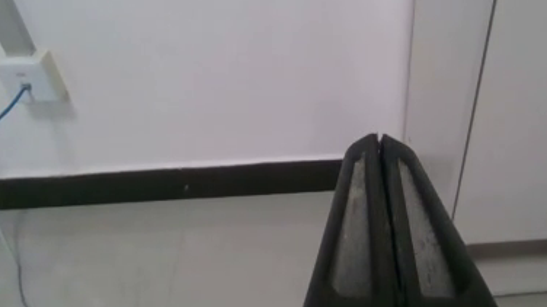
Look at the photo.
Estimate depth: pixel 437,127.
Roughly 21.8 inches.
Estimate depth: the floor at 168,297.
Roughly 31.6 inches.
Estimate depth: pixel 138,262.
Roughly 33.7 inches.
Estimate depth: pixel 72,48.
Roughly 31.0 inches.
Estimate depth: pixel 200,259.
Roughly 33.4 inches.
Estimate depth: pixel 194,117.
Roughly 33.6 inches.
